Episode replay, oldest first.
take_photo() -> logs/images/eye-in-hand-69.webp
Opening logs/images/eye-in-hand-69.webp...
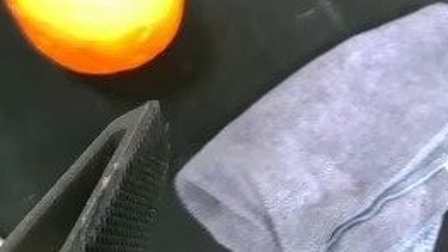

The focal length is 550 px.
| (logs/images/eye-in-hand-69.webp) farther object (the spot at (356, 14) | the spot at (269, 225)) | the spot at (356, 14) |
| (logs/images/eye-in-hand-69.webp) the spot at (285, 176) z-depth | 245 millimetres |
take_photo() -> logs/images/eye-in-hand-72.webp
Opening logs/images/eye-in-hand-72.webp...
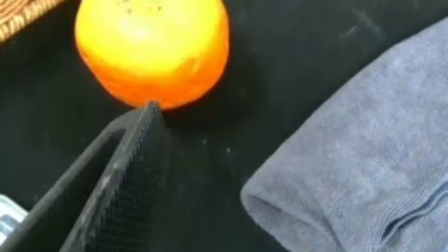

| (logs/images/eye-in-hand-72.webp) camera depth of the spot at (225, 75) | 313 millimetres |
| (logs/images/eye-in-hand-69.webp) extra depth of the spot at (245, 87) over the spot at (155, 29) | 54 millimetres |
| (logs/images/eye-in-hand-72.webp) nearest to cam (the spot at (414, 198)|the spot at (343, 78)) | the spot at (414, 198) |
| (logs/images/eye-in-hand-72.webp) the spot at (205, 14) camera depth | 257 millimetres |
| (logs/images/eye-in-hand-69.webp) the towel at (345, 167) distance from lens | 271 millimetres |
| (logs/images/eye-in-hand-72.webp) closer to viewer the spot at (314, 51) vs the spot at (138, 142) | the spot at (138, 142) |
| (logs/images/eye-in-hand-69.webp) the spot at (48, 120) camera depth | 264 millimetres |
